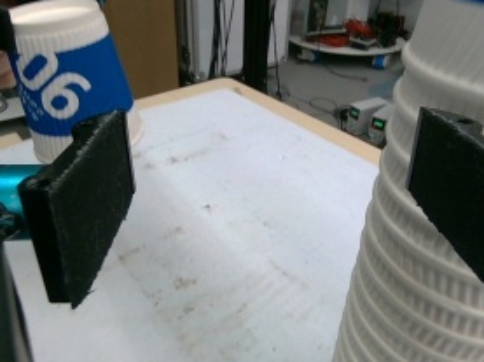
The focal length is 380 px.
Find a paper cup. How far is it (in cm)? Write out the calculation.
Position in the image: (65, 60)
Opposite edges: (20, 89), (119, 62)
Size in the image = √((119 - 20)² + (89 - 62)²) = 103 px
True size ≈ 6.0 cm
Depth = focal length · true size / size in the image = 380 · 6.0 / 103 = 22.1 cm
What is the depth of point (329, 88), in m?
2.72
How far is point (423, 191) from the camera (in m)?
0.10
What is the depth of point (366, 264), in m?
0.17
